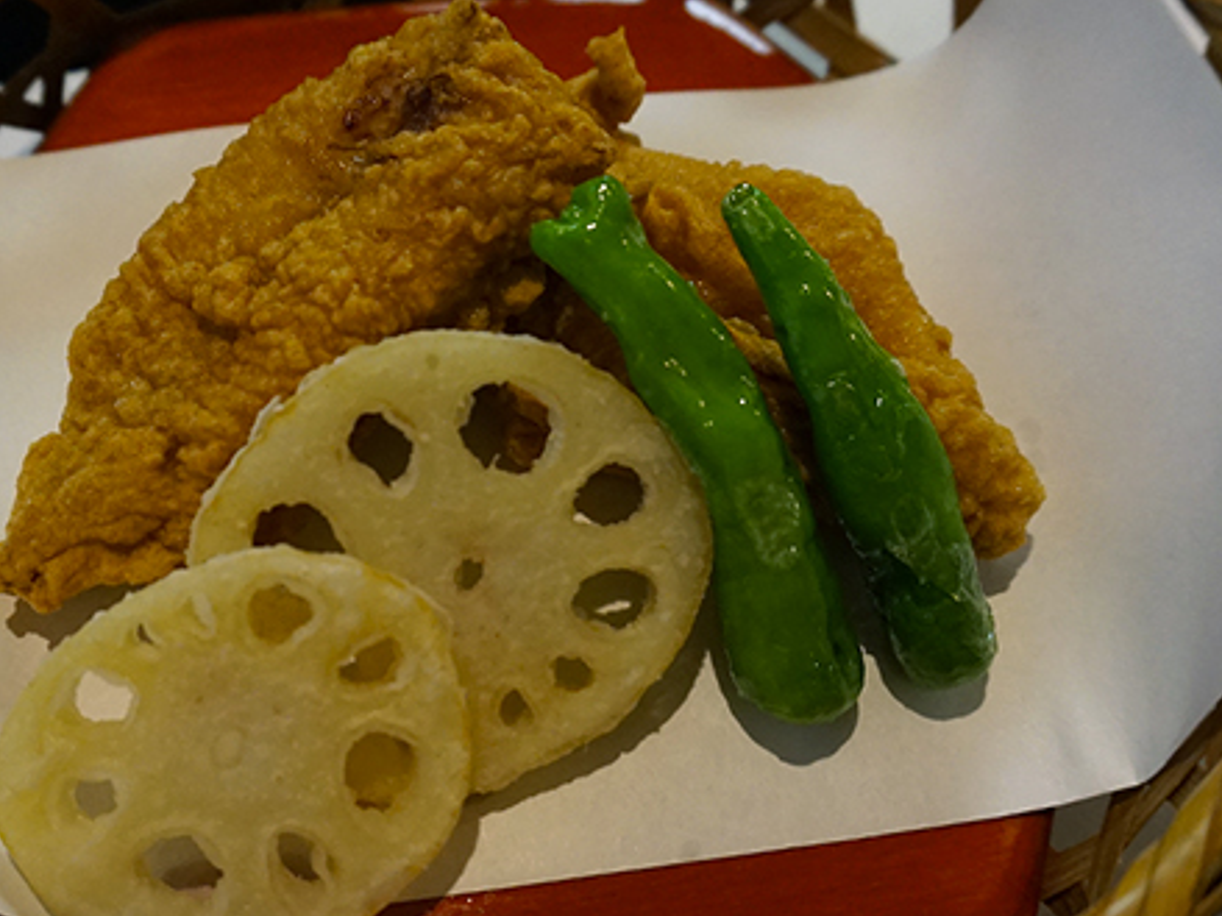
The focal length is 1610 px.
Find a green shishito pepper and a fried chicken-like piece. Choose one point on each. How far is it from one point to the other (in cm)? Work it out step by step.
Green shishito pepper: at (722, 455), depth ≈ 18.8 cm
Fried chicken-like piece: at (302, 279), depth ≈ 20.2 cm
Gap across the image ≈ 5.5 cm
Depth gap = 20.2 - 18.8 = 1.4 cm
Straight-line distance = √(gap across the image² + depth gap²) = √(5.5² + 1.4²) = 5.7 cm
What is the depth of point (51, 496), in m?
0.200
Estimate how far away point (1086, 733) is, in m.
0.199
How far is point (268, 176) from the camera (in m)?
0.211
